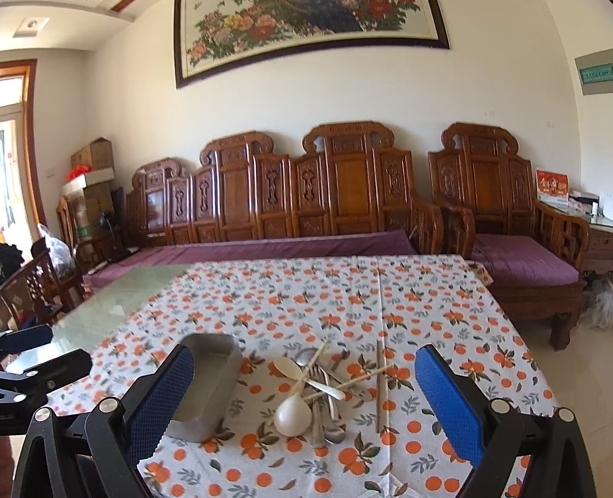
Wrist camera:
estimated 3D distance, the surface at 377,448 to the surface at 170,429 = 29 centimetres.
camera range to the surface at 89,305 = 77 centimetres.
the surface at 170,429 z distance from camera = 29 centimetres.
